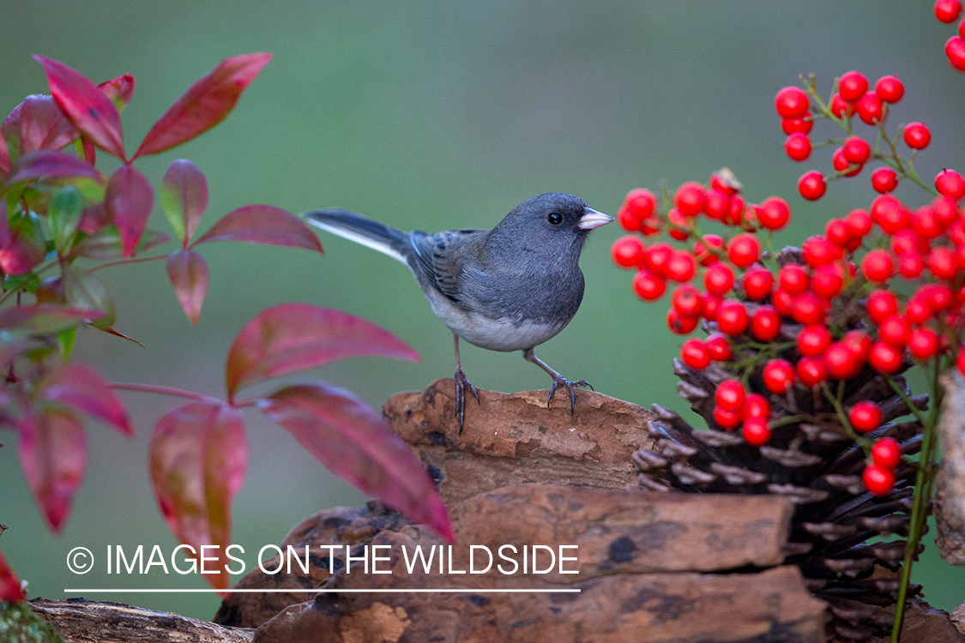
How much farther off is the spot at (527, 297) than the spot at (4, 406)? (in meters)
0.371
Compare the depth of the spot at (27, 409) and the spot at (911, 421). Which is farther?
spot at (911, 421)
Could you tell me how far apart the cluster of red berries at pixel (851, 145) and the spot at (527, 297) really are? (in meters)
0.317
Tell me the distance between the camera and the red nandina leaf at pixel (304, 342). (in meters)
0.516
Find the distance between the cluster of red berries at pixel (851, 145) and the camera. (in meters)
0.574
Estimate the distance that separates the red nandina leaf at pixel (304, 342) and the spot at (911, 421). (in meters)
0.294
